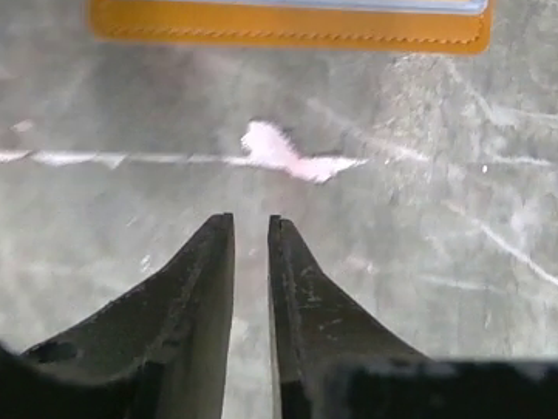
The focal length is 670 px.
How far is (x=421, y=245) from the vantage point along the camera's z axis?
20.3 cm

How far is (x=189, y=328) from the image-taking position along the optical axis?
3.42 inches

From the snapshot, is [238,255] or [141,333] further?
[238,255]

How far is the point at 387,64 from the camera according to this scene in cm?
17.9

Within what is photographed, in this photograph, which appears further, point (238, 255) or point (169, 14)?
point (238, 255)

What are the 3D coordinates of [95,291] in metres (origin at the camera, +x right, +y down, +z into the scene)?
(-0.053, 0.023, 0.196)

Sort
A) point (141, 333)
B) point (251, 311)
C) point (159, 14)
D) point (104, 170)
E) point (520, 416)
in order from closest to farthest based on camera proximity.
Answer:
1. point (520, 416)
2. point (141, 333)
3. point (159, 14)
4. point (104, 170)
5. point (251, 311)

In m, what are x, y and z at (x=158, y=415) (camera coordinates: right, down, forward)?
(-0.012, 0.020, 0.067)

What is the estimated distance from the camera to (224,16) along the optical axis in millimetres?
160

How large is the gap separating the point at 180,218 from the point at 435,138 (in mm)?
76

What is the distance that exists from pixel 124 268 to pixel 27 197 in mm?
34

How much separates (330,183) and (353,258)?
0.085ft

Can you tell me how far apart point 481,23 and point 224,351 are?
0.348 feet

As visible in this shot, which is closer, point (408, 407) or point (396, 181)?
point (408, 407)

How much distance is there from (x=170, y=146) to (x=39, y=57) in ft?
0.134

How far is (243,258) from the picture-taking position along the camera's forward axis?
198mm

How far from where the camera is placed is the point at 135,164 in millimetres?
182

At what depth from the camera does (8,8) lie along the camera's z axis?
0.163 m

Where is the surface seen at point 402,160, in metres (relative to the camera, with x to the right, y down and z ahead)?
(0.035, -0.014, 0.191)

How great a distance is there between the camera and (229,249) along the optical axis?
0.463 ft

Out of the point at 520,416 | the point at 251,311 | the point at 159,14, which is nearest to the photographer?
the point at 520,416

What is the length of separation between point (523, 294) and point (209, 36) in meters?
0.128

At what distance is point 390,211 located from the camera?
0.646 feet
